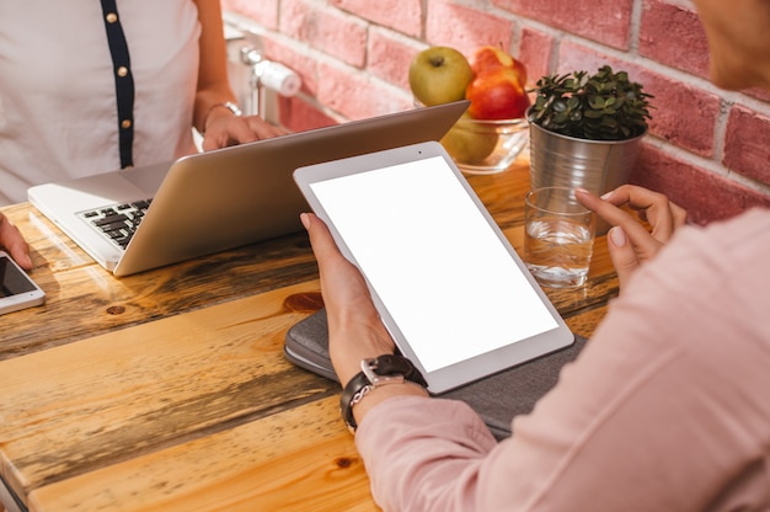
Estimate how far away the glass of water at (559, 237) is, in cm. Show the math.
Edge pixels: (559, 187), (559, 287)
Real size: about 12.1 cm
Size in pixels = 287 - 187 = 100 px
Focal length: about 910 px
Depth = focal length * real size / size in pixels = 910 * 12.1 / 100 = 110.1 cm
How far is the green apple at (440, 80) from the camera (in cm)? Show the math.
Edge pixels: (408, 76), (473, 76)
Real size: about 10.0 cm
Size in pixels = 473 - 408 = 65 px
Depth = focal length * real size / size in pixels = 910 * 10.0 / 65 = 140.0 cm
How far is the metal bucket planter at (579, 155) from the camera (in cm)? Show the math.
Edge pixels: (529, 152), (634, 166)
Real size: about 14.0 cm
Size in pixels = sqrt((634 - 529)^2 + (166 - 152)^2) = 106 px
Depth = focal length * real size / size in pixels = 910 * 14.0 / 106 = 120.2 cm
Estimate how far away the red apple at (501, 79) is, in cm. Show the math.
Edge pixels: (497, 48), (497, 121)
Real size: about 11.0 cm
Size in pixels = 121 - 48 = 73 px
Depth = focal length * real size / size in pixels = 910 * 11.0 / 73 = 137.1 cm
